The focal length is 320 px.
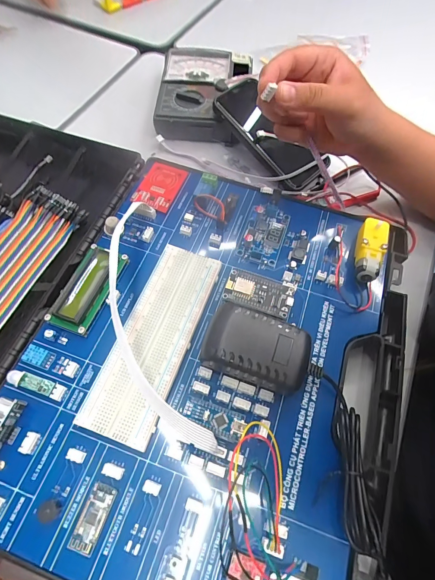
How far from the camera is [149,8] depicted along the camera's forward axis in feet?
1.918

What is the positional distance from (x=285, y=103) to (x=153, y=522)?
12.36 inches

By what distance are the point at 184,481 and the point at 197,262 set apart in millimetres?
174

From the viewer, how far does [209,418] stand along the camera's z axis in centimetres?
23.2

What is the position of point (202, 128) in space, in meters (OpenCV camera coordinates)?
(-0.019, -0.203, 0.409)

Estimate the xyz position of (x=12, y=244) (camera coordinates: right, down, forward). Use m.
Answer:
(-0.204, -0.045, 0.322)

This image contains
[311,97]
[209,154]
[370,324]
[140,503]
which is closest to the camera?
[140,503]

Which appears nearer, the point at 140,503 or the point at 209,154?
the point at 140,503

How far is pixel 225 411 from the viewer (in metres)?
0.236

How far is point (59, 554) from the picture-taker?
203 mm

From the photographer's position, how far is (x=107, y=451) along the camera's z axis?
0.231 metres

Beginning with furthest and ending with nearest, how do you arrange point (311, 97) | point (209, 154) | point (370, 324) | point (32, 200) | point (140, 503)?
1. point (209, 154)
2. point (32, 200)
3. point (370, 324)
4. point (311, 97)
5. point (140, 503)

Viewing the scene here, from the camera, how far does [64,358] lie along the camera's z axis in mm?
258

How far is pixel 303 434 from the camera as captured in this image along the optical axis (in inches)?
9.54

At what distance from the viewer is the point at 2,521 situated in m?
0.209

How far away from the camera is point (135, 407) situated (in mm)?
235

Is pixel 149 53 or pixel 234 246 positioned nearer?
pixel 234 246

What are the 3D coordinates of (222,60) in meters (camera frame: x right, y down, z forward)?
(0.008, -0.324, 0.457)

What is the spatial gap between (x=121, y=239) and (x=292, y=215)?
0.574ft

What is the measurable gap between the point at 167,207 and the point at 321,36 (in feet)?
1.445

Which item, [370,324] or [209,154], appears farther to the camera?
[209,154]

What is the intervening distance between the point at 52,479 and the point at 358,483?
207 millimetres

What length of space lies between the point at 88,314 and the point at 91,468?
11.5cm
